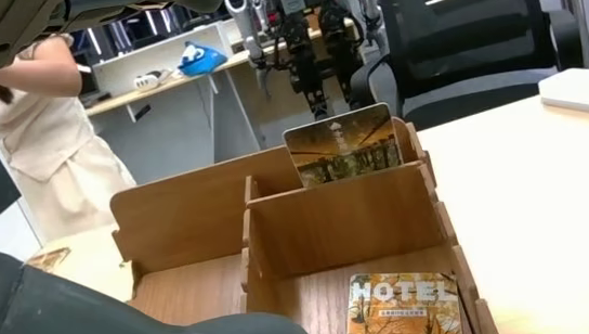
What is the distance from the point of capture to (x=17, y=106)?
97.4cm

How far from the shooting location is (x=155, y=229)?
28.5cm

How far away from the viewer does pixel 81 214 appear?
99.3 cm

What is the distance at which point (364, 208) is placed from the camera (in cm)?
23.8

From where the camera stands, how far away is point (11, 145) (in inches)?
38.97

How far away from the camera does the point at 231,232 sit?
11.07 inches

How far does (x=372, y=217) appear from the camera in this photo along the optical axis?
240 mm

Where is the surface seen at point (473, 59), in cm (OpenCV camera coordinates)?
(49.9, -30.3, 130.1)

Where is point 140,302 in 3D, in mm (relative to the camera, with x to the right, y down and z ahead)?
(-94, 82, 285)

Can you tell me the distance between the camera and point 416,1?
129.9 cm

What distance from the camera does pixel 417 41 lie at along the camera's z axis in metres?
1.33

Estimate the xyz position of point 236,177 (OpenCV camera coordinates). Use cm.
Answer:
(-3.3, 0.5, 26.8)

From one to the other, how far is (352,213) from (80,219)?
90.8 centimetres
